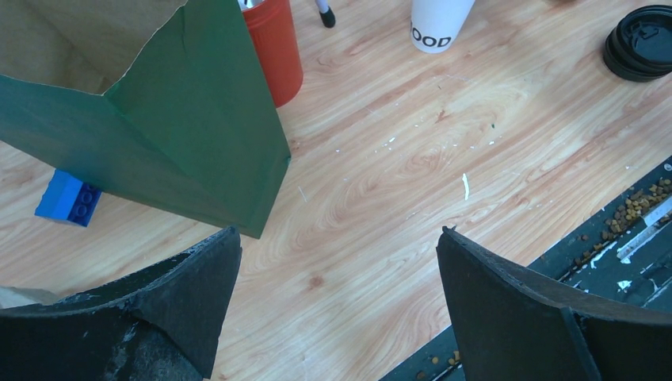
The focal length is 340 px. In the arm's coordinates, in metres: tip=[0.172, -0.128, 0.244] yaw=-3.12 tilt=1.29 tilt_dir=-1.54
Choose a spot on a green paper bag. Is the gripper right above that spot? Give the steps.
Green paper bag: at (136, 102)
Where the gripper would land: (348, 295)
Offset right in the picture ≈ -0.094 m
Offset up in the picture ≈ 0.058 m
Picture right, in the arm's axes = (cos(yaw), sin(yaw)) = (cos(-3.12), sin(-3.12)) = (-1.000, -0.022)
Picture up, in the arm's axes = (-sin(yaw), cos(yaw)) = (0.022, -1.000)
Move = offset right * picture right + offset up * picture up = -0.094 * (-1.000, -0.022) + 0.058 * (0.022, -1.000) = (0.095, -0.056) m
Goal = tip + move = (0.172, -0.128) + (0.095, -0.056) = (0.267, -0.184) m
Distance to move = sqrt(0.095^2 + (-0.056)^2) = 0.110 m
Lined up (within 0.02 m)? 0.110 >= 0.02, so no
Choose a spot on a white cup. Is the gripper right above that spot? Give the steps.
White cup: at (435, 19)
Where the gripper would land: (348, 295)
Offset right in the picture ≈ 0.114 m
Offset up in the picture ≈ 0.336 m
Picture right, in the arm's axes = (cos(yaw), sin(yaw)) = (cos(-3.12), sin(-3.12)) = (-1.000, -0.022)
Picture up, in the arm's axes = (-sin(yaw), cos(yaw)) = (0.022, -1.000)
Move = offset right * picture right + offset up * picture up = 0.114 * (-1.000, -0.022) + 0.336 * (0.022, -1.000) = (-0.107, -0.339) m
Goal = tip + move = (0.172, -0.128) + (-0.107, -0.339) = (0.065, -0.467) m
Distance to move = sqrt((-0.107)^2 + (-0.339)^2) = 0.355 m
Lined up (within 0.02 m)? 0.355 >= 0.02, so no
